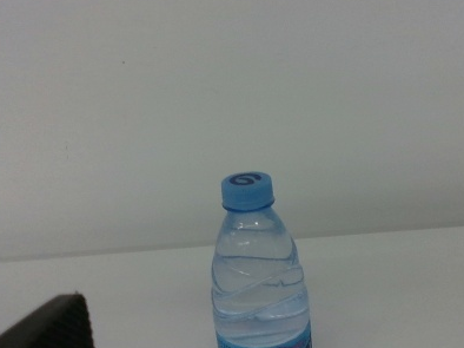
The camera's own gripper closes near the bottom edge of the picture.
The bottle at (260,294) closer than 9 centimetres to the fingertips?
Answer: No.
